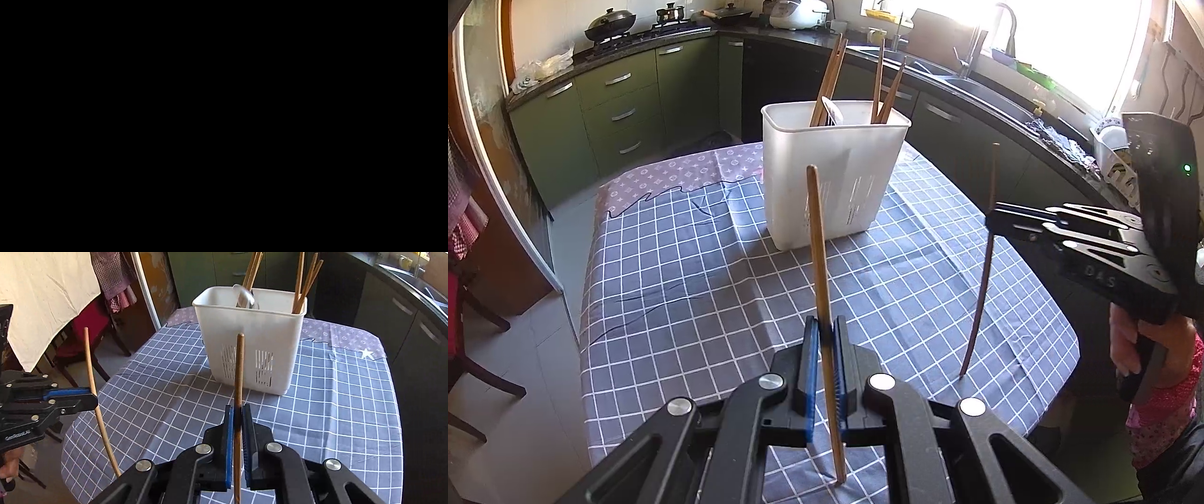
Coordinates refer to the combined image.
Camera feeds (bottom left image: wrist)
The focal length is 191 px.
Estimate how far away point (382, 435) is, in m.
0.23
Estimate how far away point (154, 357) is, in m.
0.42
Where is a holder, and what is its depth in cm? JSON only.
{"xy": [251, 335], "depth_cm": 24.0}
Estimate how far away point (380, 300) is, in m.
0.68
